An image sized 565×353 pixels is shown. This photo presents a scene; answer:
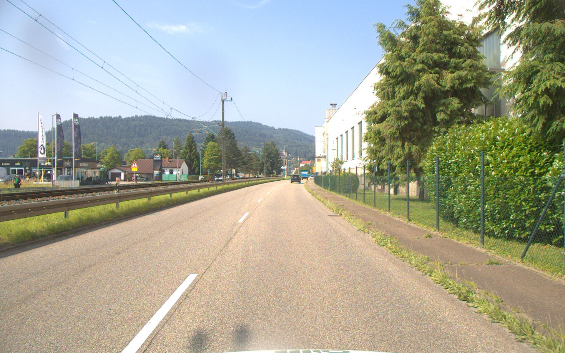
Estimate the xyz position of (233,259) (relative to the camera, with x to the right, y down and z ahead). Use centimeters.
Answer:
(-98, 151, 873)

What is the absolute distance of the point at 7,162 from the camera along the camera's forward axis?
74.1m

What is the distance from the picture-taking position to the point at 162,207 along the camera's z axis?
2011cm

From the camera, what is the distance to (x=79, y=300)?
572 cm

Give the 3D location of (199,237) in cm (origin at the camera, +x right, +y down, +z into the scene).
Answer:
(-215, 149, 1170)

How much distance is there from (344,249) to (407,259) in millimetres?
1602

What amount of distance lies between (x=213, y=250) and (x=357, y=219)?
6.92 m

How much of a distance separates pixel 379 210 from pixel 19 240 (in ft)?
44.4

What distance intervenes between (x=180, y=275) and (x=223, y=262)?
3.85 ft

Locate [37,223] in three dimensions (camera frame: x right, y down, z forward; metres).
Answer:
(-6.63, 1.25, 12.59)

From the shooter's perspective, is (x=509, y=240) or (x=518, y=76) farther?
(x=509, y=240)

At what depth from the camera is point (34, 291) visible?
6119 mm

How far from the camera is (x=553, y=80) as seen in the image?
7262 mm

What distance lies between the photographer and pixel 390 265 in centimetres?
834

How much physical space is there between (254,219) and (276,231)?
11.6 feet

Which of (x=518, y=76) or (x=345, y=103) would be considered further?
(x=345, y=103)

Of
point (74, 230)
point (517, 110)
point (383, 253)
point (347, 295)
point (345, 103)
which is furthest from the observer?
point (345, 103)

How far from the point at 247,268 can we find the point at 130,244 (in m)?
3.59

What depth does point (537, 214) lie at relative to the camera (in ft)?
31.0

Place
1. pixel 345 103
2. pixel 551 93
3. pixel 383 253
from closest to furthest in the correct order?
pixel 551 93 → pixel 383 253 → pixel 345 103

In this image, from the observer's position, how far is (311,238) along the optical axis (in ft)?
38.8

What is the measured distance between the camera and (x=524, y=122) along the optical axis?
8.13m

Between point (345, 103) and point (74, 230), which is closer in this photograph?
point (74, 230)
